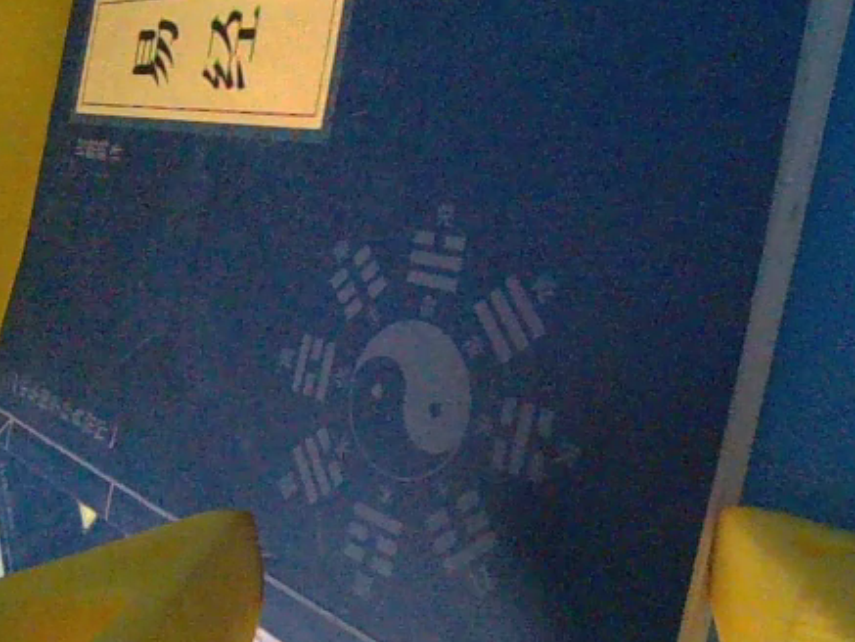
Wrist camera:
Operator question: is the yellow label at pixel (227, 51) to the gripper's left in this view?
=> Yes.
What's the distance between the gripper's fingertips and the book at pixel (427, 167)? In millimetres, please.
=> 57 millimetres.
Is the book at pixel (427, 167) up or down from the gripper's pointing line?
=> Up.
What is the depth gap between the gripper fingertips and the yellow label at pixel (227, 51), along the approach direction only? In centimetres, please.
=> 9.0 centimetres.
